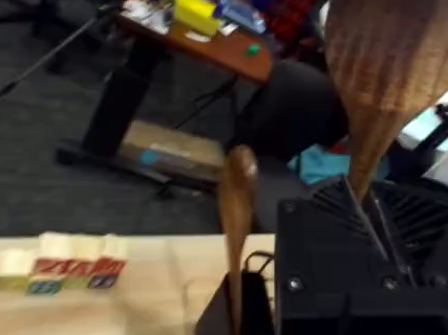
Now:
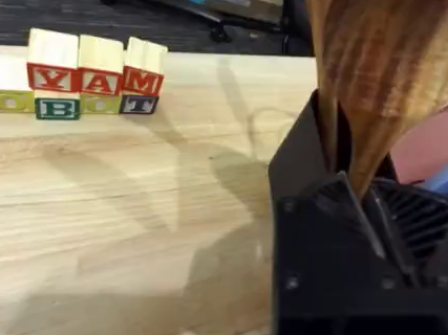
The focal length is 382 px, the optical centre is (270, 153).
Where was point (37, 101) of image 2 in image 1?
[31, 282]
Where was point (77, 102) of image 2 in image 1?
[59, 281]
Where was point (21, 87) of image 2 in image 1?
[23, 273]
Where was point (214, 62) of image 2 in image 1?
[162, 243]
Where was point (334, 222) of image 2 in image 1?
on the gripper
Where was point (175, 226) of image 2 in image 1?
out of view
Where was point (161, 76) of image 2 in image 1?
[124, 262]
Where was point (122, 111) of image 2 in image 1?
[89, 286]
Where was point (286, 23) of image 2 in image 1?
hidden
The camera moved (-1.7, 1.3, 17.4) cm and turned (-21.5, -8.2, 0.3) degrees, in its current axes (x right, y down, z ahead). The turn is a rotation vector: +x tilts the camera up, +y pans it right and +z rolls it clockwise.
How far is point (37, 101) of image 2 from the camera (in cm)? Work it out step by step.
Same point in image 1: (31, 282)
Lens distortion: small
Without the rotation = (31, 282) rotated by (21.5, 8.2, -0.3) degrees = (111, 131)
Shift in x = 111 - 37 = 74 px
Pixels from centre = 111 - 270 = -159 px
Depth = (focal length × move right - pixels from centre × move ahead) / shift = (382 × (-1.7) - (-159) × 17.4) / 74 = (-649.4 - (-2766.6)) / 74 = 2117.2 / 74 = 28.6 cm
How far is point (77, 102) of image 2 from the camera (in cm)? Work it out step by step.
Same point in image 1: (59, 281)
Lens distortion: small
Without the rotation = (59, 281) rotated by (21.5, 8.2, -0.3) degrees = (134, 131)
Shift in x = 134 - 77 = 57 px
Pixels from centre = 134 - 270 = -136 px
Depth = (focal length × move right - pixels from centre × move ahead) / shift = (382 × (-1.7) - (-136) × 17.4) / 57 = (-649.4 - (-2366.4)) / 57 = 1717 / 57 = 30.1 cm
